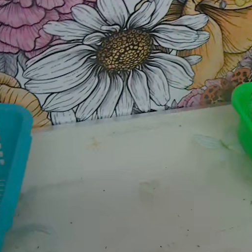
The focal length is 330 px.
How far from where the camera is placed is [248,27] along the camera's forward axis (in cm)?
68.1

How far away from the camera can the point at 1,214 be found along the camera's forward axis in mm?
425

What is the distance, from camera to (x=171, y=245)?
506mm

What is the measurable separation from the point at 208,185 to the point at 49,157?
0.278m

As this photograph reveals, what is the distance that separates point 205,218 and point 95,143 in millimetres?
245

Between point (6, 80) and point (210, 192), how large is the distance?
38.2 centimetres

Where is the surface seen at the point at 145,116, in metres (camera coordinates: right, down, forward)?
(0.049, -0.019, 0.743)

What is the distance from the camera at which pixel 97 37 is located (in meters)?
0.630

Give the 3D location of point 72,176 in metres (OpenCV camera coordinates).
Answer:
(-0.079, 0.082, 0.603)

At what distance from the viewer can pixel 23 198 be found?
22.51 inches

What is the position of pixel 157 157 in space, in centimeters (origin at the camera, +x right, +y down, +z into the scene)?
(6.2, 5.6, 63.8)

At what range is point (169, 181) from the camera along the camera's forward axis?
0.596 meters

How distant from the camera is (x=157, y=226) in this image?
1.737 feet

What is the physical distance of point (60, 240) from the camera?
518mm

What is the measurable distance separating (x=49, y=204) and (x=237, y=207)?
0.302 metres

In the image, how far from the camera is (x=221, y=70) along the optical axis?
2.419ft
